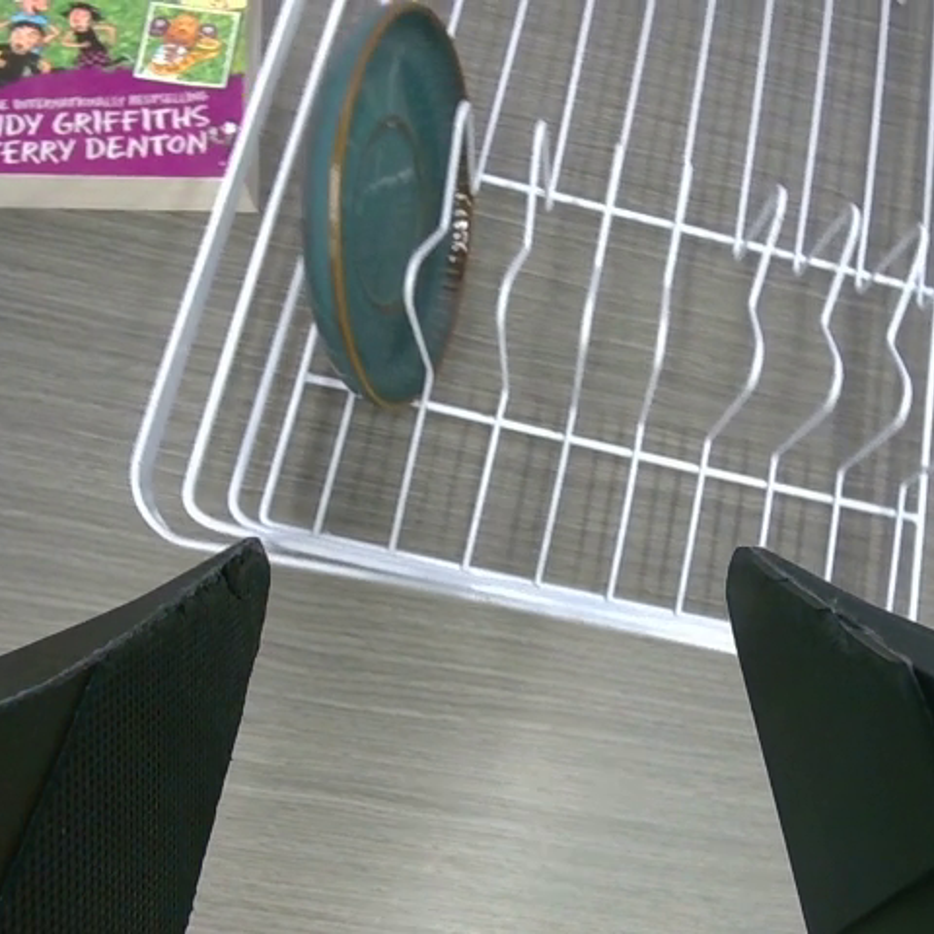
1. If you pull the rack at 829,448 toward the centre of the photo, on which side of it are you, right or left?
Left.
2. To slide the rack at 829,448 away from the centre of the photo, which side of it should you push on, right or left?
Left.
